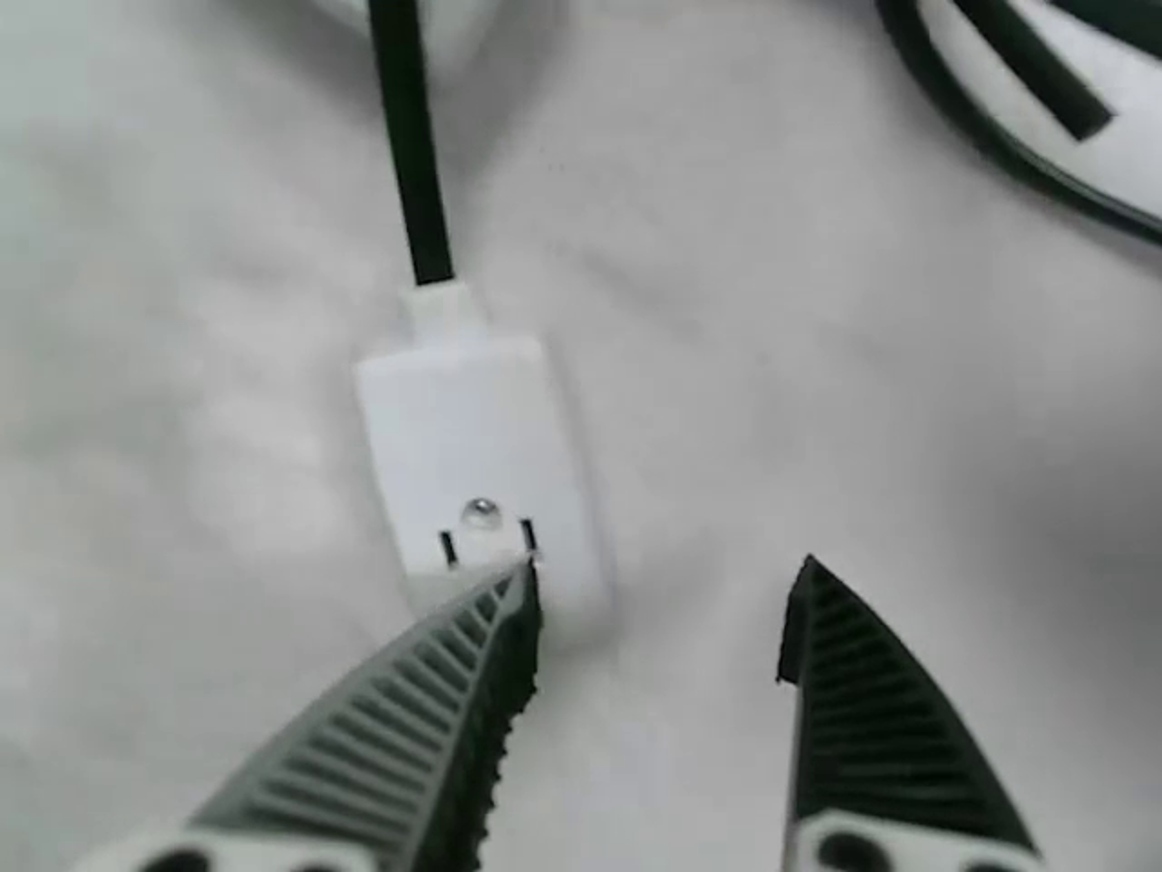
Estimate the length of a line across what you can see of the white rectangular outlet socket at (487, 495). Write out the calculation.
Actual size: about 3.0 cm
Edge pixels: (389, 522), (581, 470)
Size in the image = sqrt((581 - 389)^2 + (522 - 470)^2) = 199 px
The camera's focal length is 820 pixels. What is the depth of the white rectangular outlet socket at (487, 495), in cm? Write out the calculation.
Distance from the camera = focal length * actual size / size in the image = 820 * 3.0 / 199 = 12.4 cm
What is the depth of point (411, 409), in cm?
11.9
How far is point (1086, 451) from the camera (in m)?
0.125
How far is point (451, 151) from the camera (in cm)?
10.4
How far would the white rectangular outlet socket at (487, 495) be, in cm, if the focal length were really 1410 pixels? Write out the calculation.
Distance from the camera = focal length * actual size / size in the image = 1410 * 3.0 / 199 = 21.3 cm
